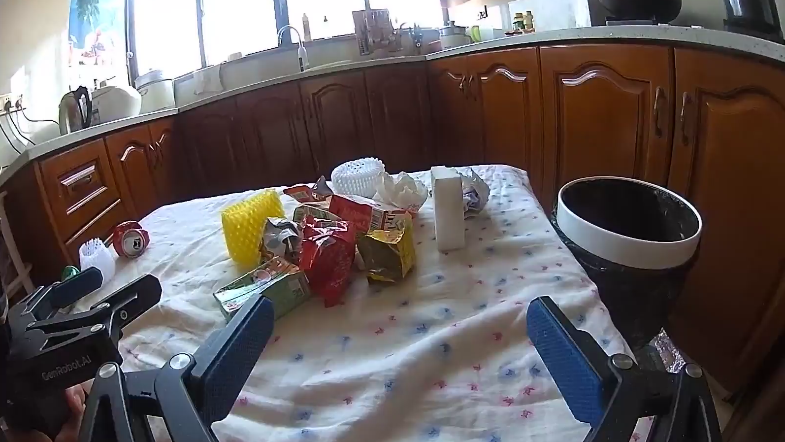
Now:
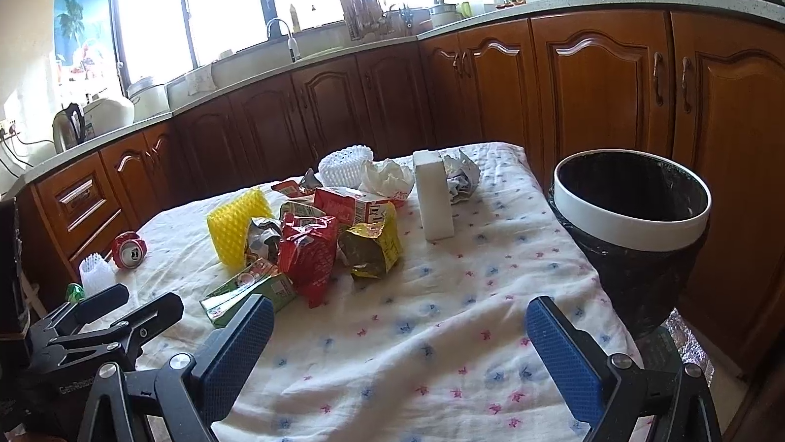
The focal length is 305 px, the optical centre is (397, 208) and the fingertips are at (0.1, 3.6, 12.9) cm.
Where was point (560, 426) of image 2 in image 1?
[568, 417]
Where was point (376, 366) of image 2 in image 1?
[396, 360]
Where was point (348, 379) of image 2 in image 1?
[370, 372]
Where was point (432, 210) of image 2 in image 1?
[446, 222]
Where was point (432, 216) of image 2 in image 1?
[446, 228]
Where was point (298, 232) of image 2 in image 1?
[319, 233]
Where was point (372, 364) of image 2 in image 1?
[392, 359]
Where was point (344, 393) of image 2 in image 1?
[367, 386]
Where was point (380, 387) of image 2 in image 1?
[402, 379]
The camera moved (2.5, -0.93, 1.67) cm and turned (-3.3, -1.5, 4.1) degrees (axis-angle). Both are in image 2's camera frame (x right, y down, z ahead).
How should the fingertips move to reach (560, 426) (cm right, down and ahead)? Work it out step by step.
Match in image 1: (568, 417)
Lens distortion: too large to triangulate
Depth by eye ≈ 11.7 cm
Right of the camera ≈ 8.9 cm
Down from the camera ≈ 12.0 cm
Offset = (right, down, depth) - fingertips = (8.9, 12.0, 11.7) - (0.1, 3.6, 12.9) = (8.8, 8.4, -1.2) cm
Between the fingers? no
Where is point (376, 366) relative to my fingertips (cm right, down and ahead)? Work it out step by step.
Match in image 1: (396, 360)
Lens distortion: too large to triangulate
Depth by eye ≈ 17.1 cm
Right of the camera ≈ -1.4 cm
Down from the camera ≈ 9.8 cm
Offset = (right, down, depth) - fingertips = (-1.4, 9.8, 17.1) - (0.1, 3.6, 12.9) = (-1.5, 6.2, 4.2) cm
Between the fingers? no
